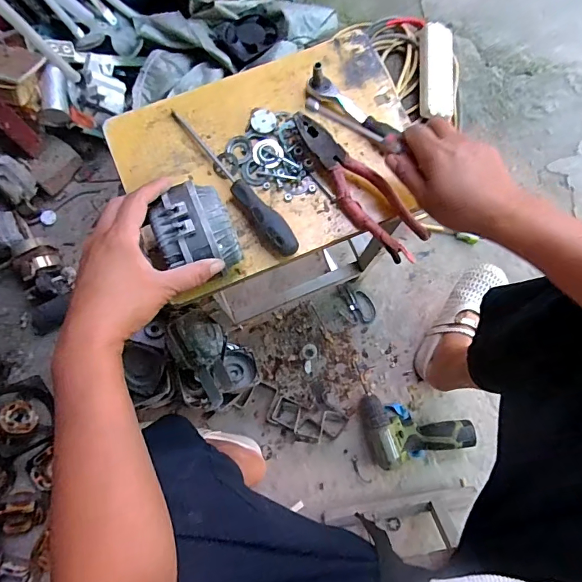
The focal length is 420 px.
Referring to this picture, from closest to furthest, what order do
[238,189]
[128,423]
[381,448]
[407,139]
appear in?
1. [128,423]
2. [407,139]
3. [238,189]
4. [381,448]

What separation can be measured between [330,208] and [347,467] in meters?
0.560

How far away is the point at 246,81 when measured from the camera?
49.8cm

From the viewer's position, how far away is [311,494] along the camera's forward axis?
800 mm

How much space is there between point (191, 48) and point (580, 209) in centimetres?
93.8

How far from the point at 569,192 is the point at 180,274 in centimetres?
96.7

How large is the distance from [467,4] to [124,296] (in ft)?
4.030

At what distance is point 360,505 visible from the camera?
2.638ft

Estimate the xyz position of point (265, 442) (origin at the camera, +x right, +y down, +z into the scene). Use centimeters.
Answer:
(-5.0, 29.9, 83.3)

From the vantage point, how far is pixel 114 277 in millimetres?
334

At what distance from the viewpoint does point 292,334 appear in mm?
879

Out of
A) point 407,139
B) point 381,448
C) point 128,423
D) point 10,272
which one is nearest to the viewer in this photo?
point 128,423

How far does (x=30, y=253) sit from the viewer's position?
811 mm

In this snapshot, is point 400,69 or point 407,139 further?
point 400,69

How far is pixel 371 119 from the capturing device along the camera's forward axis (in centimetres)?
48.2

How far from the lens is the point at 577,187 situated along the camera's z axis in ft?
3.198

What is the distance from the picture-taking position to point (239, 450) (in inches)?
29.17

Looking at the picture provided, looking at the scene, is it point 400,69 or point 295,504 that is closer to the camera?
point 295,504

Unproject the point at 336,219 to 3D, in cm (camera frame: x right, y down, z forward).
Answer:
(5.1, -8.0, 47.0)

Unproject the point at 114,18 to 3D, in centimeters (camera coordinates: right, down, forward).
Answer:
(-37.8, -58.4, 90.6)

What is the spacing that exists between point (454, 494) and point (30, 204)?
1.029m

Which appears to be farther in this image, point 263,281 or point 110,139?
point 263,281

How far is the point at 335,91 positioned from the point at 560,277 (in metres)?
0.310
